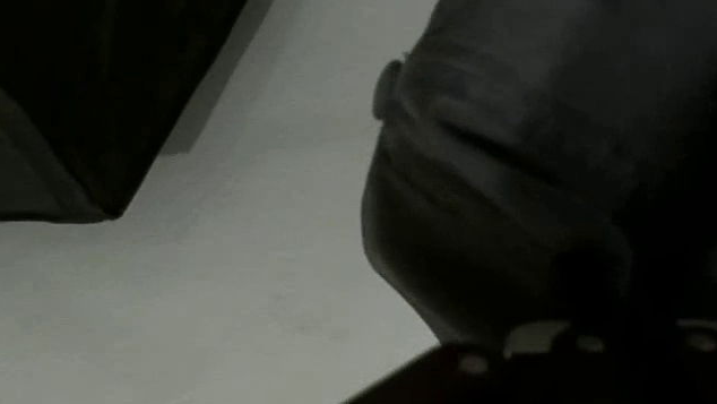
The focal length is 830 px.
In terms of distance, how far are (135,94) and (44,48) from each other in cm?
10.6

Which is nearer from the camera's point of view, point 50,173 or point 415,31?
point 50,173

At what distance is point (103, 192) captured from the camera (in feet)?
2.491

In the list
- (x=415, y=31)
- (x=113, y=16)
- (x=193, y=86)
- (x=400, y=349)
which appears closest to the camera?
(x=400, y=349)

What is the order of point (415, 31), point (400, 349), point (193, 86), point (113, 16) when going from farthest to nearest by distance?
point (415, 31)
point (193, 86)
point (113, 16)
point (400, 349)

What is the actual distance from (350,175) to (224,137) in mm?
197

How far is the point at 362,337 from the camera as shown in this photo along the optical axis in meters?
0.731

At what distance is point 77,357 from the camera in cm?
83.8

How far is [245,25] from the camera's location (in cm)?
116.6

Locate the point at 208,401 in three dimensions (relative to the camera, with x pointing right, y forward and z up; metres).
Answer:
(-0.130, 0.745, -0.176)

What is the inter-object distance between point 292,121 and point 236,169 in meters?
0.087

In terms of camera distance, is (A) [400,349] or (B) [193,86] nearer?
(A) [400,349]

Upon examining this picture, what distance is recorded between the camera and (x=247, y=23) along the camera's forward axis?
1.169m

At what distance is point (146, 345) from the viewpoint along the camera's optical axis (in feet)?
2.680

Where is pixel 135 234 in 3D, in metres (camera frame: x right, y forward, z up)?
(-0.240, 0.937, -0.037)

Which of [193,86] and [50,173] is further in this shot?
[193,86]

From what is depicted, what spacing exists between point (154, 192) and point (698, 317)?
0.889 meters

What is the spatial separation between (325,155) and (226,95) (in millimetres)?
206

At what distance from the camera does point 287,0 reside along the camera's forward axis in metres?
1.180

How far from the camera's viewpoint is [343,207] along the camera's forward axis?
85.5 centimetres

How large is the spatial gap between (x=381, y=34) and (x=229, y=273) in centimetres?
38.1

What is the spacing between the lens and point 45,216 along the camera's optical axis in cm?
79.2

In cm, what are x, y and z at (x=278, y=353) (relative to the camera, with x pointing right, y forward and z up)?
(-7.0, 75.3, -13.7)
